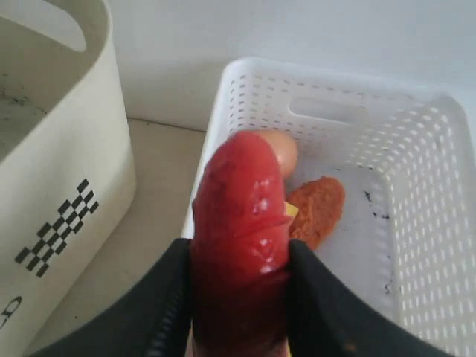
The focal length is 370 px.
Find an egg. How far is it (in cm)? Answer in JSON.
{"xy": [282, 147], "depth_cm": 25.7}
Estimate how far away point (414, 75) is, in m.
0.222
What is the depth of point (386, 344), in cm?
6.2
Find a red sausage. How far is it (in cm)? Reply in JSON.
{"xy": [240, 223], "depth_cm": 8.9}
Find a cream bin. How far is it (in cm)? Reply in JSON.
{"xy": [51, 170], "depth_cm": 14.5}
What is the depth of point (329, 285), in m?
0.083
